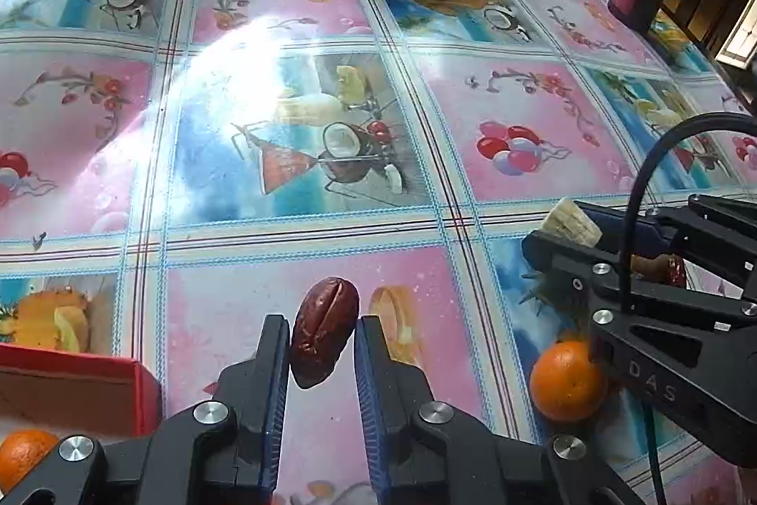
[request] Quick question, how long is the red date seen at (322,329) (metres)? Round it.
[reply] 0.03 metres
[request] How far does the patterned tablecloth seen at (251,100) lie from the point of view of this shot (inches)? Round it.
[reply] 10 inches
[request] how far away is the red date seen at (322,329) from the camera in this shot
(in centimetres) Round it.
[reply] 12 centimetres
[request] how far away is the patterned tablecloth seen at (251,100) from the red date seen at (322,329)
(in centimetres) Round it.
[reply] 17 centimetres
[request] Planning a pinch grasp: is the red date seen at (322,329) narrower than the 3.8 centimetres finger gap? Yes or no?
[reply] yes
